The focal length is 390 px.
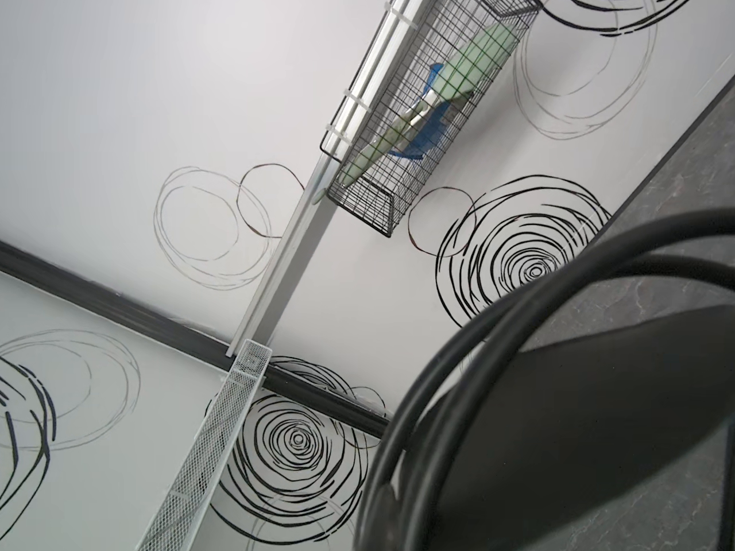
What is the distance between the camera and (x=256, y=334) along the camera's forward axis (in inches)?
30.81

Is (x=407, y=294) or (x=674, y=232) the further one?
(x=407, y=294)

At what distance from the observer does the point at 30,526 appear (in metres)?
0.48

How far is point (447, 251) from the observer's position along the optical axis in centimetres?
67.2

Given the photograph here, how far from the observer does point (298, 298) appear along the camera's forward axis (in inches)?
29.23

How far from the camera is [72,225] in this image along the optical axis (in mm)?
697

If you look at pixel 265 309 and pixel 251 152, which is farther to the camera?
pixel 265 309

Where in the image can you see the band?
(607,408)

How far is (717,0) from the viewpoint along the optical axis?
46.3 cm

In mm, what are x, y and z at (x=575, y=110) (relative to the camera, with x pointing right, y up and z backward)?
(311, 230, -545)

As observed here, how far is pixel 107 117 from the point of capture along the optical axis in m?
0.61

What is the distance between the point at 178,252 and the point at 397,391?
1.597ft

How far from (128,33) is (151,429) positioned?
1.726ft

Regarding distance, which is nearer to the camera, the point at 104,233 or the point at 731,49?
the point at 731,49

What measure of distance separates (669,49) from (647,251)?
0.63 metres

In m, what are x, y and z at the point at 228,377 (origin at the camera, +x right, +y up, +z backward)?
(-0.230, -0.162, -0.678)

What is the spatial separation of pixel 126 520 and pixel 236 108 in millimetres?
538

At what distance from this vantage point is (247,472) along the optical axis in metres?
0.64
